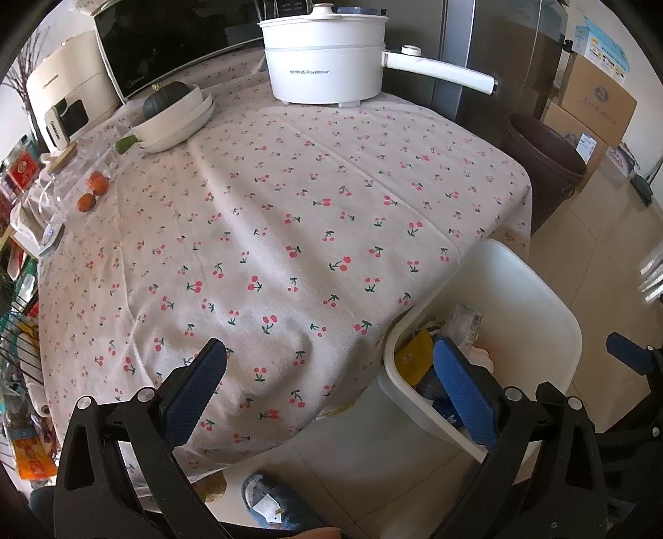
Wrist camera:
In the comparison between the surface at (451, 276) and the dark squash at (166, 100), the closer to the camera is the surface at (451, 276).
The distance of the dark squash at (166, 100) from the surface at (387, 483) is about 81.3 centimeters.
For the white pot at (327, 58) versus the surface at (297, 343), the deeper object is the white pot at (327, 58).
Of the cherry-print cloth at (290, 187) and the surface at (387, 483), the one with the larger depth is the surface at (387, 483).
